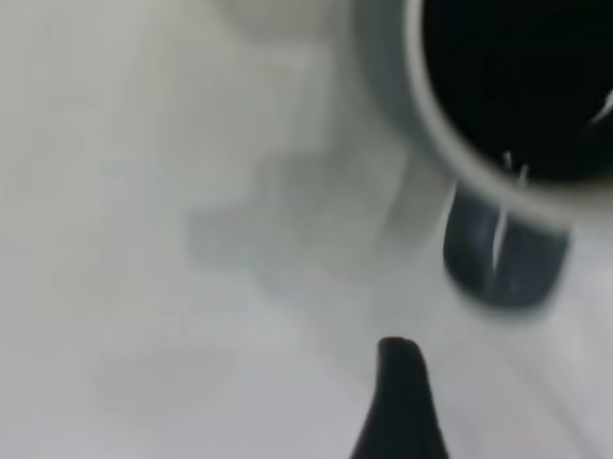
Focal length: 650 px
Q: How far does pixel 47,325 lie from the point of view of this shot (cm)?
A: 25.7 cm.
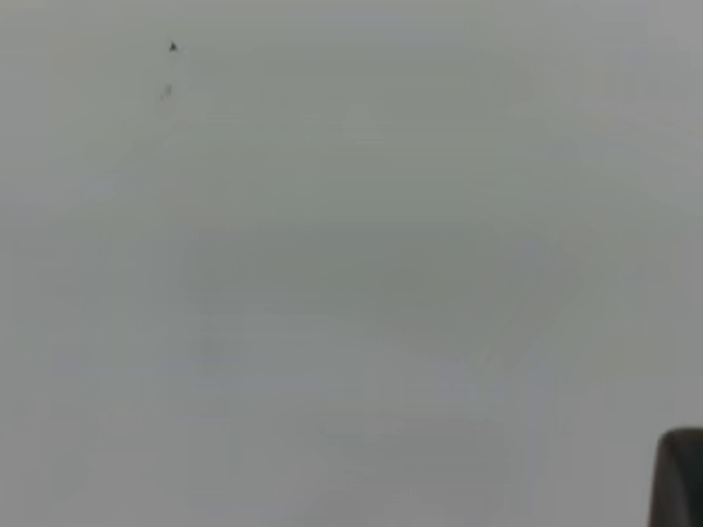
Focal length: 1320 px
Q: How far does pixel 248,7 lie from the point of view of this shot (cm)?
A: 55.6 cm.
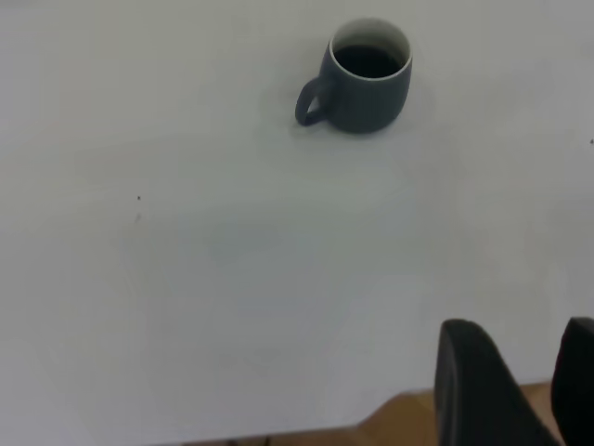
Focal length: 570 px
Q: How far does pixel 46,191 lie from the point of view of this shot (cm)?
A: 56.0 cm.
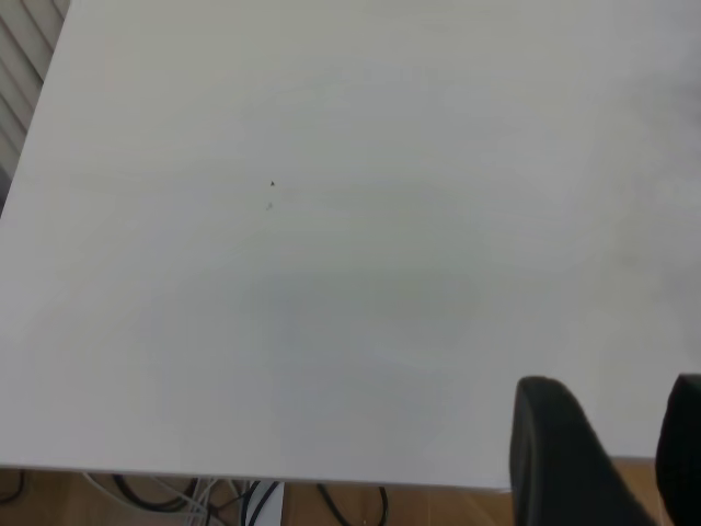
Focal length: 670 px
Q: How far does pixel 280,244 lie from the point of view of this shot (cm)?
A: 52.8 cm.
